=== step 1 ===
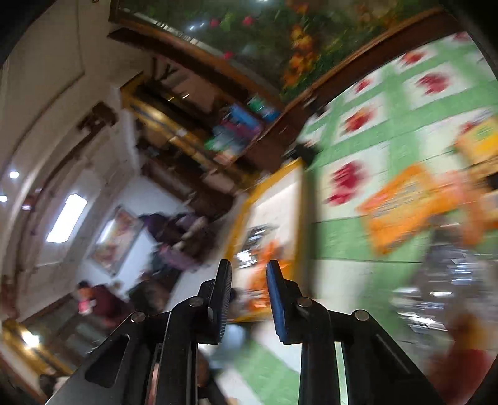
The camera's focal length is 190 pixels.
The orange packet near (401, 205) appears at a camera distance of fourteen centimetres.
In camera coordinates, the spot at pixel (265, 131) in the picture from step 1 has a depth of one hundred forty-nine centimetres.
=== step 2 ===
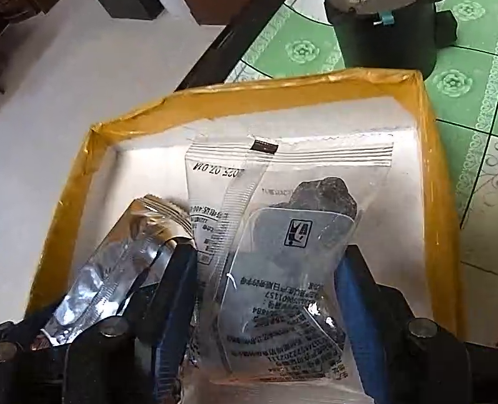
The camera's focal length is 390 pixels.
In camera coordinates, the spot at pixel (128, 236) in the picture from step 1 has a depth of three hundred ninety centimetres.
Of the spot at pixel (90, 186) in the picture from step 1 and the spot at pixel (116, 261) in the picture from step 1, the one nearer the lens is the spot at pixel (90, 186) in the picture from step 1.
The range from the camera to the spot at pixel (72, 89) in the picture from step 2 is one hundred ninety centimetres.
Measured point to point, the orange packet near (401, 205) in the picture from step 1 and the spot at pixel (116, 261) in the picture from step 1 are four hundred eighty-nine centimetres apart.
